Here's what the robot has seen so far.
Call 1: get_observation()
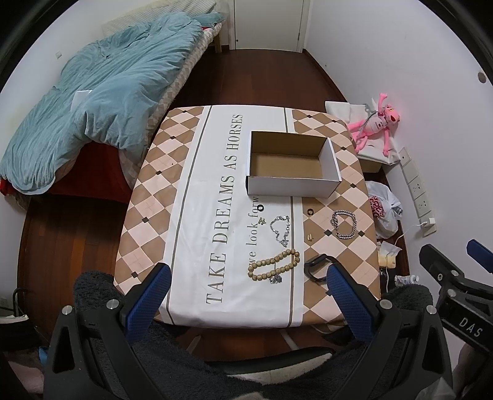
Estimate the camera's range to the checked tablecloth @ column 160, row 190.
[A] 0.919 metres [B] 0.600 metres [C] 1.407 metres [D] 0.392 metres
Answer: D
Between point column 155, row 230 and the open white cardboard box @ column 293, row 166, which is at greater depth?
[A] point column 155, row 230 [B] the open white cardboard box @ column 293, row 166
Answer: B
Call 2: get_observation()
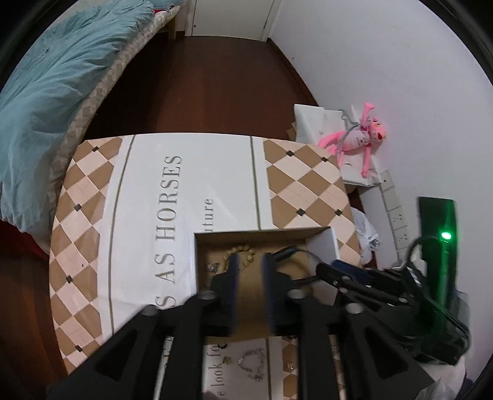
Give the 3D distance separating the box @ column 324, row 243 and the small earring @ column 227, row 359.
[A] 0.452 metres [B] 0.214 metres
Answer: B
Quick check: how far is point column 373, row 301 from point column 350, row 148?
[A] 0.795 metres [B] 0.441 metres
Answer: A
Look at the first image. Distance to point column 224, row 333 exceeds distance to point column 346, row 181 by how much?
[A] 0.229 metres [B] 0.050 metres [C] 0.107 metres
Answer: A
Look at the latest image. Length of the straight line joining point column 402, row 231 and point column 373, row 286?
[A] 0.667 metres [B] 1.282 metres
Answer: A
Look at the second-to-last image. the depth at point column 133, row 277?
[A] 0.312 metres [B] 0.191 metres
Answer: A
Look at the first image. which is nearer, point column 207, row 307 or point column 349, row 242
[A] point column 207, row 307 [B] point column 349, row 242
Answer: A
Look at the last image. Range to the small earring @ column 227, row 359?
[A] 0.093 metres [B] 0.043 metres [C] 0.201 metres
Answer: C
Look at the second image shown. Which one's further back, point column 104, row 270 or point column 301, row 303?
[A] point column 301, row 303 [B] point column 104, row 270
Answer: B
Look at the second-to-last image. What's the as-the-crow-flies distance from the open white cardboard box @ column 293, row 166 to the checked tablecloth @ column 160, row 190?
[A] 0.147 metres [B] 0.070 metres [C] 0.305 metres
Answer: C
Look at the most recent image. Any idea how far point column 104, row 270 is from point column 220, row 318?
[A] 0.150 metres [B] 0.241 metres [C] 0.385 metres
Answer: B
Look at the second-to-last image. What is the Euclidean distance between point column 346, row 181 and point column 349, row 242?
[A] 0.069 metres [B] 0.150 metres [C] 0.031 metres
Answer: B
